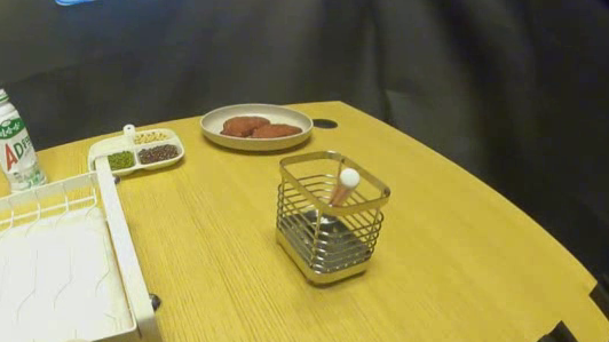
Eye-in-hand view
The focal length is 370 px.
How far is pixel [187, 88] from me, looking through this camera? About 909 millimetres
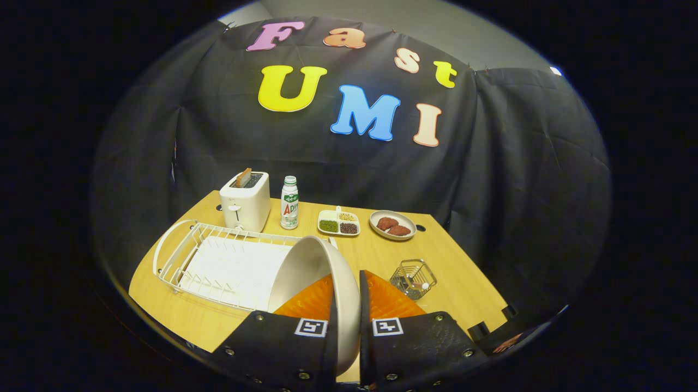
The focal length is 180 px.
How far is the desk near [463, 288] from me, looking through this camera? About 400 millimetres
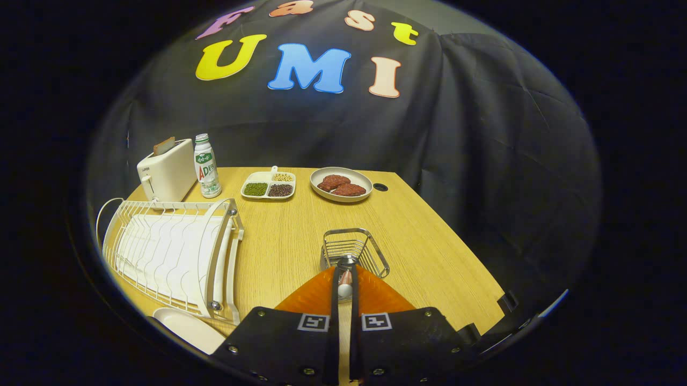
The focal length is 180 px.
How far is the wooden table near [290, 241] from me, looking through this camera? About 329 millimetres
